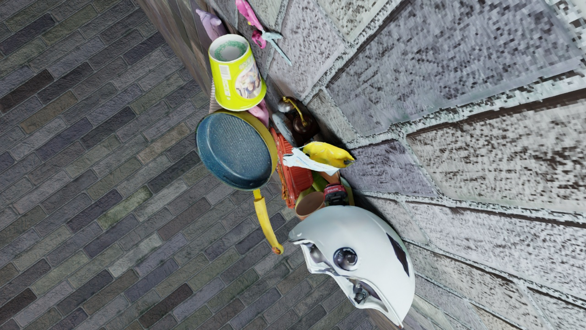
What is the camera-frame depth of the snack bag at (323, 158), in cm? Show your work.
Edge pixels: (291, 148), (354, 161)
Actual size across the line of sight: about 11.5 cm
Size in the image = sqrt((354 - 291)^2 + (161 - 148)^2) = 64 px
Focal length: about 420 px
Depth = focal length * actual size / size in the image = 420 * 11.5 / 64 = 75.5 cm
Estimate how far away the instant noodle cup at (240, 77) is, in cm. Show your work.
Edge pixels: (218, 37), (247, 109)
Actual size across the line of sight: about 15.7 cm
Size in the image = sqrt((247 - 218)^2 + (109 - 37)^2) = 78 px
Depth = focal length * actual size / size in the image = 420 * 15.7 / 78 = 84.5 cm
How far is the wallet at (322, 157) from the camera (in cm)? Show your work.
Edge pixels: (302, 151), (346, 151)
Actual size across the line of sight: about 9.5 cm
Size in the image = 346 - 302 = 44 px
Depth = focal length * actual size / size in the image = 420 * 9.5 / 44 = 90.7 cm
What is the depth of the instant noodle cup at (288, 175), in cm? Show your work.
Edge pixels: (272, 127), (288, 207)
Actual size across the line of sight: about 19.4 cm
Size in the image = sqrt((288 - 272)^2 + (207 - 127)^2) = 82 px
Depth = focal length * actual size / size in the image = 420 * 19.4 / 82 = 99.4 cm
